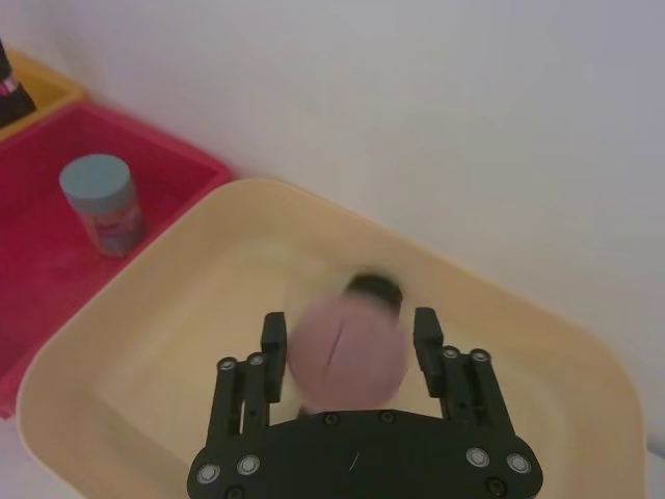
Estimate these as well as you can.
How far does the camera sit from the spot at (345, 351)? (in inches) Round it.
6
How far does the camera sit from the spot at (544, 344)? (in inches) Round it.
13
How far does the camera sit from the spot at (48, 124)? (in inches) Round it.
14
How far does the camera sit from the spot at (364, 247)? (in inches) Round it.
14
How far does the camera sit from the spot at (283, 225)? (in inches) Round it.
14
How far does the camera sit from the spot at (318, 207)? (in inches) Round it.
13
